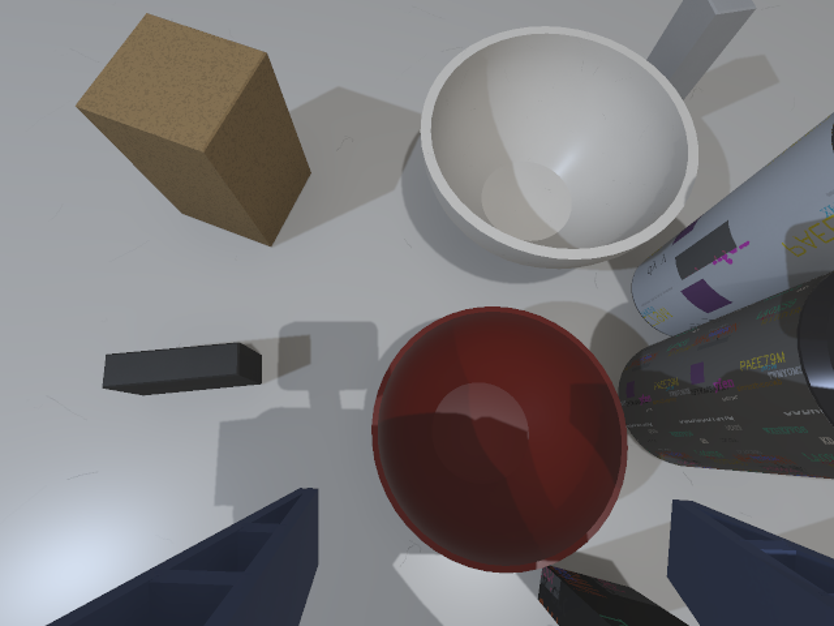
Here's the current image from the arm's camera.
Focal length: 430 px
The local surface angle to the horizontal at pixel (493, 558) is 84 deg.
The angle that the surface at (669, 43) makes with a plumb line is 0 deg.
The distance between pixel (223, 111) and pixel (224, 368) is 0.114 meters.
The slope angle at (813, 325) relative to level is 45 deg.
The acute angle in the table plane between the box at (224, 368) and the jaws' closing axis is 7 deg.
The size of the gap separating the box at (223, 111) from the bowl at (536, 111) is 0.070 meters.
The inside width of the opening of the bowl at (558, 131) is 0.123 meters.
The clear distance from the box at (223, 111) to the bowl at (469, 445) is 0.110 meters.
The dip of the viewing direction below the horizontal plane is 73 deg.
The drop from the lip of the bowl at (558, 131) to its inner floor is 0.060 meters.
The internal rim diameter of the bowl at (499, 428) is 0.100 meters.
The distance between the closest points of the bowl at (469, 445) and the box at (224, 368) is 0.070 meters.
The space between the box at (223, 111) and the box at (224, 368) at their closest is 0.066 meters.
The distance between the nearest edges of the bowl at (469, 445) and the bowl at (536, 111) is 0.023 meters.
